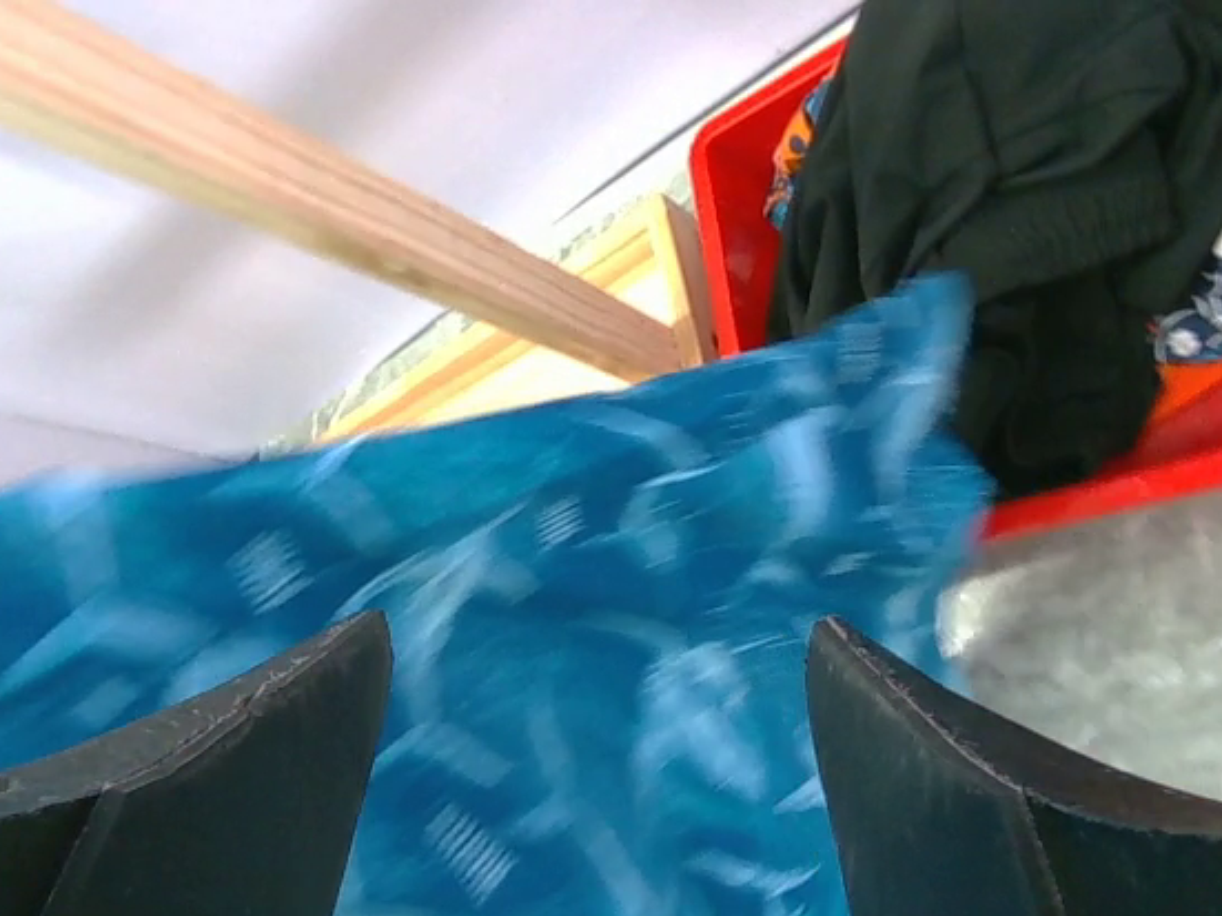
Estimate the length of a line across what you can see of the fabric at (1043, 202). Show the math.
True span: about 19.0 cm
Opposite edges: (822, 112), (1200, 266)
Apparent span = sqrt((1200 - 822)^2 + (266 - 112)^2) = 408 px
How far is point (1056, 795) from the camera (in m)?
0.074
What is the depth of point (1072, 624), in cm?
43.4
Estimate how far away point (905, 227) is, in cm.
40.7
